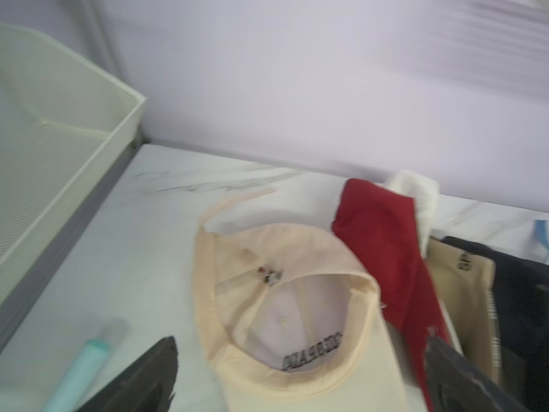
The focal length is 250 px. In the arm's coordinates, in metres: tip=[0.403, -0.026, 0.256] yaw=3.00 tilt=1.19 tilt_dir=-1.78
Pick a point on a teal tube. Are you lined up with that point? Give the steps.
Teal tube: pixel (74, 380)
Going straight down, the gripper lands at: (268, 410)
Error right in the picture ≈ -0.183 m
Error up in the picture ≈ 0.016 m
Picture right, in the arm's axes = (cos(yaw), sin(yaw)) = (cos(3.00), sin(3.00)) = (-0.990, 0.141)
Picture up, in the arm's axes = (-sin(yaw), cos(yaw)) = (-0.141, -0.990)
Move = error right * picture right + error up * picture up = -0.183 * (-0.990, 0.141) + 0.016 * (-0.141, -0.990) = (0.179, -0.042) m
Goal = tip + move = (0.403, -0.026) + (0.179, -0.042) = (0.582, -0.068) m
Length of the move = sqrt(0.179^2 + (-0.042)^2) = 0.184 m
Lined up (within 0.02 m)? 0.184 >= 0.02, so no
